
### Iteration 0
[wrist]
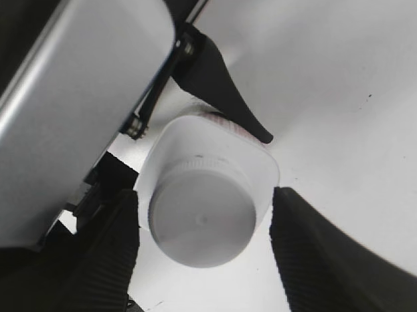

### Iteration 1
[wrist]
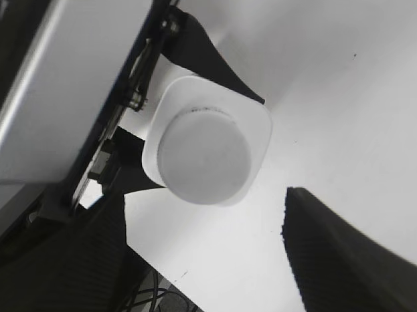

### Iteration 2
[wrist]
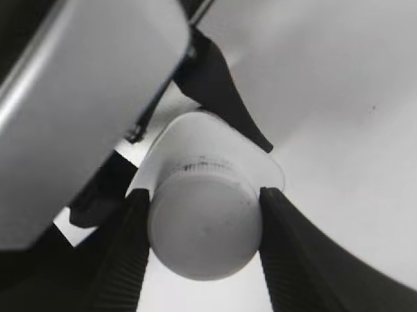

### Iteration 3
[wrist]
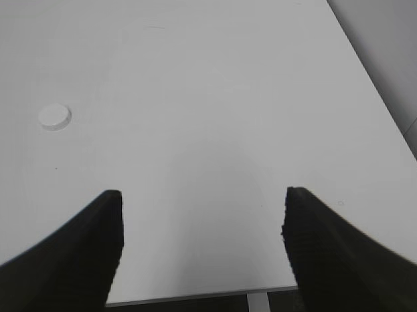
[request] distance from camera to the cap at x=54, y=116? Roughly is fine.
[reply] 45 centimetres
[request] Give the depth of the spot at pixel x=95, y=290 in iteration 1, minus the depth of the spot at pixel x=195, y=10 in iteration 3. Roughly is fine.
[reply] -51 centimetres
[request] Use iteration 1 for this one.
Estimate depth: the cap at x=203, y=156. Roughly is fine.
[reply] 14 centimetres
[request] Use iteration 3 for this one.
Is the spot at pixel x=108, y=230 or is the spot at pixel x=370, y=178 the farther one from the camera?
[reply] the spot at pixel x=370, y=178
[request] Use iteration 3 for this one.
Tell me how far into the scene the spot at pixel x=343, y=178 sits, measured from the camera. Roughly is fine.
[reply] 41 centimetres
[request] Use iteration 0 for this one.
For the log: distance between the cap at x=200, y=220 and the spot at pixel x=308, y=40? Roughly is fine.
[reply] 15 centimetres
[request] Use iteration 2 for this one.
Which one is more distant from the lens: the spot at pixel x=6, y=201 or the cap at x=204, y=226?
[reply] the cap at x=204, y=226
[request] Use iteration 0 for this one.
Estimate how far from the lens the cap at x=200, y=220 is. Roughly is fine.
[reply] 12 centimetres
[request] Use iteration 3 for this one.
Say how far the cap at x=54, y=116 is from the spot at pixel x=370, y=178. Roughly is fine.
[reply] 42 centimetres
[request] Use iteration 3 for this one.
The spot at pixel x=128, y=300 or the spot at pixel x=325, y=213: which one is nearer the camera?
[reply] the spot at pixel x=325, y=213
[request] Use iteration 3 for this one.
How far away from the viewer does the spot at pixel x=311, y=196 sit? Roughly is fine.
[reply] 11 centimetres
